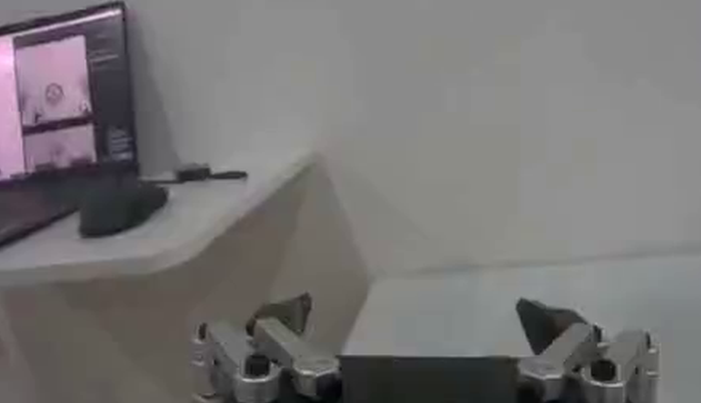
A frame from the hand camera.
Q: Compute the depth of the laptop in camera coordinates. Measure in centimetres. No need to be exact. Format: JSON
A: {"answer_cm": 80}
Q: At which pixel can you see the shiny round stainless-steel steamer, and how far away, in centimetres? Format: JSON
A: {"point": null, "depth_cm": null}
